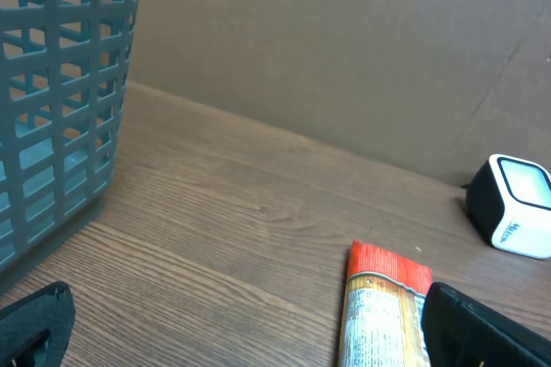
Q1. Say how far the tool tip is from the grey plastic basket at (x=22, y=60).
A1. 16.8 cm

